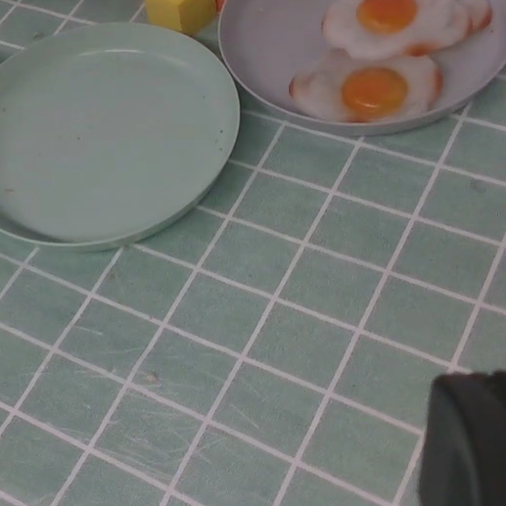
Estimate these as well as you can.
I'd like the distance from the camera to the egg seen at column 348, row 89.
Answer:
565mm.
